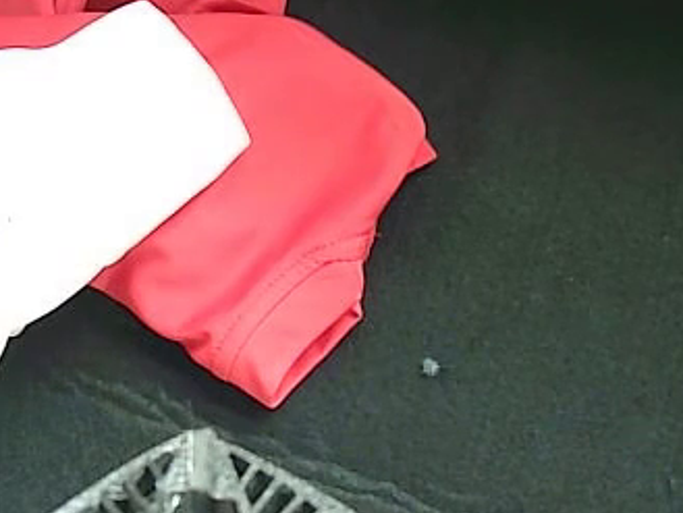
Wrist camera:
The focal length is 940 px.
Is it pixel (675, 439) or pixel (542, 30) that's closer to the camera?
Pixel (675, 439).
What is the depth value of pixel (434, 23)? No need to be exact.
Pixel (434, 23) sits about 420 millimetres away.
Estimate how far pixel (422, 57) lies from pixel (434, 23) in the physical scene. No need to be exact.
I get 17 millimetres.
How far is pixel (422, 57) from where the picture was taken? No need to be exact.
The depth is 416 millimetres.
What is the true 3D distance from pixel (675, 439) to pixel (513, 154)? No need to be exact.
Approximately 128 millimetres.
